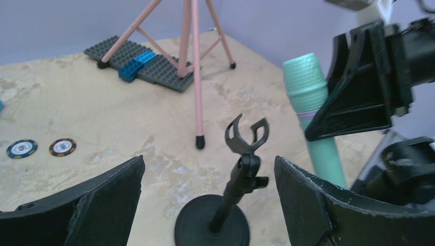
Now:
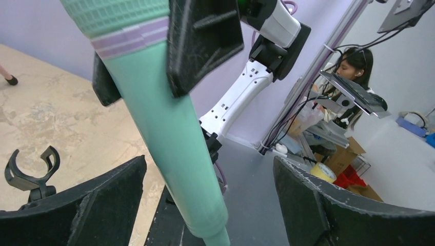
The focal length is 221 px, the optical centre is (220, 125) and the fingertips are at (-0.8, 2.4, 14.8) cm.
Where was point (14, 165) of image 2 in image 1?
[236, 128]
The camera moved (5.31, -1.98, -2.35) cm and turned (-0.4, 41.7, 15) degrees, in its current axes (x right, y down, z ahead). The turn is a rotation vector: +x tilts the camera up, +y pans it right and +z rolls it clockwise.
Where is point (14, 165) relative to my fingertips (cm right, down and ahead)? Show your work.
In image 1: (236, 128)
Lens distortion: too large to triangulate
Depth by eye ~ 20.2 cm
Right of the camera ~ -19.2 cm
Down from the camera ~ 3.8 cm
Offset = (right, down, depth) - fingertips = (-19.2, 3.8, 20.2) - (-0.8, 2.4, 14.8) = (-18.4, 1.4, 5.4) cm
Between the fingers? no
